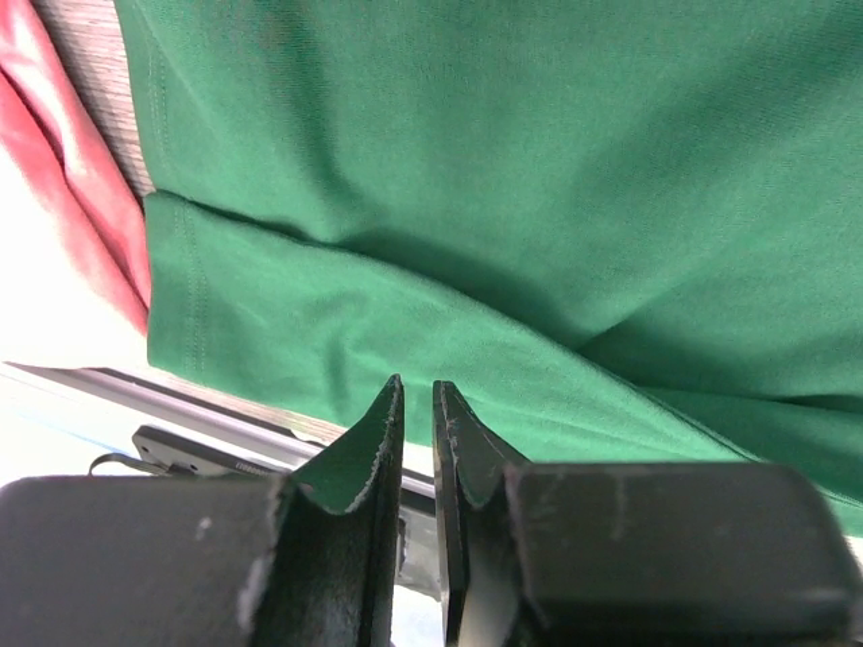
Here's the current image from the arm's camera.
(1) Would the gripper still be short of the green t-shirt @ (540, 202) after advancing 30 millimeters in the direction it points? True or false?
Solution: True
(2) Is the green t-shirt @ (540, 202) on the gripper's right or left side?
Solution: To reach the green t-shirt @ (540, 202), the hand has to go right.
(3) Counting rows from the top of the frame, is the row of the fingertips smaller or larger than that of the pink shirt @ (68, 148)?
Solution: The row number is larger for the fingertips.
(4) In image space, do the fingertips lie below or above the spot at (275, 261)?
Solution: The fingertips appear below the spot at (275, 261) in the image.
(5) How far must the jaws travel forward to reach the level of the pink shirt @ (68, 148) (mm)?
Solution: Moving straight along its axis, the tool tip reaches the level of the pink shirt @ (68, 148) after 98 millimeters.
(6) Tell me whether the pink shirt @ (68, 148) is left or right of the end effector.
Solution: The side of the gripper that the pink shirt @ (68, 148) is on is the left.
